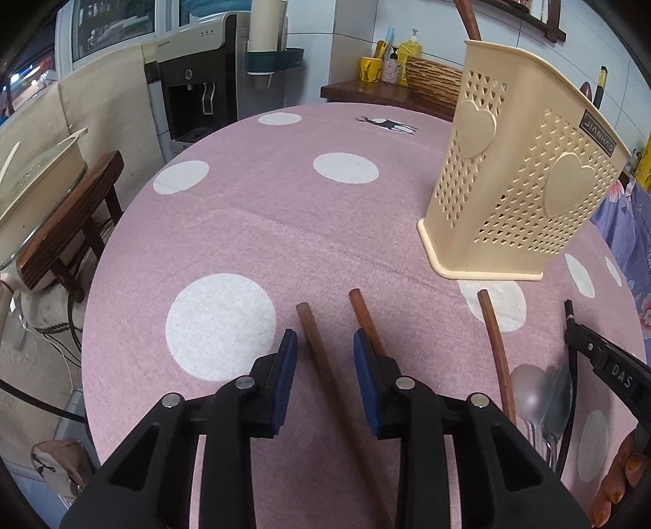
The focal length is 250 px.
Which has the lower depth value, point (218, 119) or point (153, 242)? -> point (153, 242)
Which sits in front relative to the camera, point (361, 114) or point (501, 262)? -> point (501, 262)
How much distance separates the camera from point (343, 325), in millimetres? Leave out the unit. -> 138
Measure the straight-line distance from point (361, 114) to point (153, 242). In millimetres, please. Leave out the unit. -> 401
